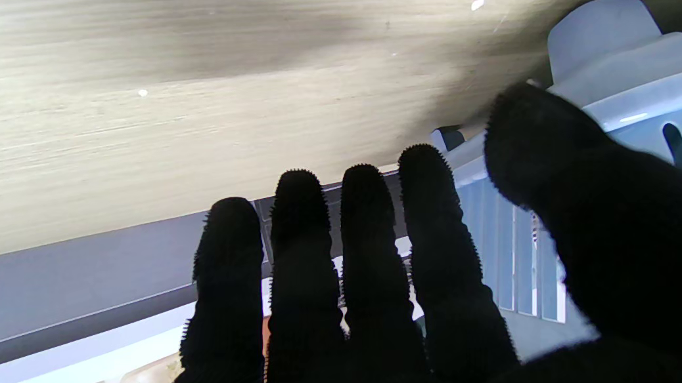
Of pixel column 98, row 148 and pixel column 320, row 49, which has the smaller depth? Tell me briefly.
It looks like pixel column 320, row 49 is nearer.
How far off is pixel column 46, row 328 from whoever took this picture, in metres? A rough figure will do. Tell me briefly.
It's roughly 0.48 meters from the lens.
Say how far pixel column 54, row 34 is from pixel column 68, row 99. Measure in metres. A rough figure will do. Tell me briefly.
0.04 meters or so.
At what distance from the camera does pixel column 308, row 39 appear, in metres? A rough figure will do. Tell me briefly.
I'd estimate 0.16 meters.
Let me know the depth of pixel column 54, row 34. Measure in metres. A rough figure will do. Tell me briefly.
I'd say 0.12 meters.
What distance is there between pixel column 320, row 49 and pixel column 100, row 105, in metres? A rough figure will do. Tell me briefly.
I'd say 0.10 meters.
